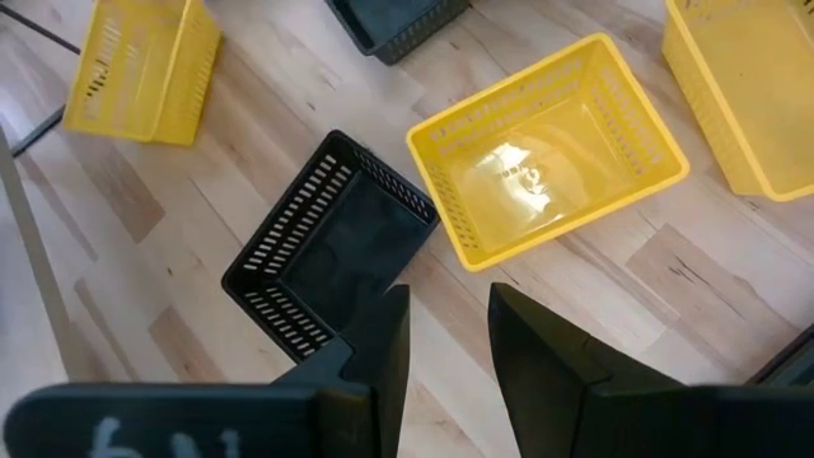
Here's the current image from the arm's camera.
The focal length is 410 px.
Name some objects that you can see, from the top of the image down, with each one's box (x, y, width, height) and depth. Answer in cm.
- yellow plastic basket: [65, 0, 155, 145]; 45.0 cm
- yellow plastic basket: [664, 0, 150, 201]; 30.0 cm
- yellow plastic basket: [407, 34, 282, 237]; 32.7 cm
- black plastic basket: [221, 131, 218, 230]; 36.4 cm

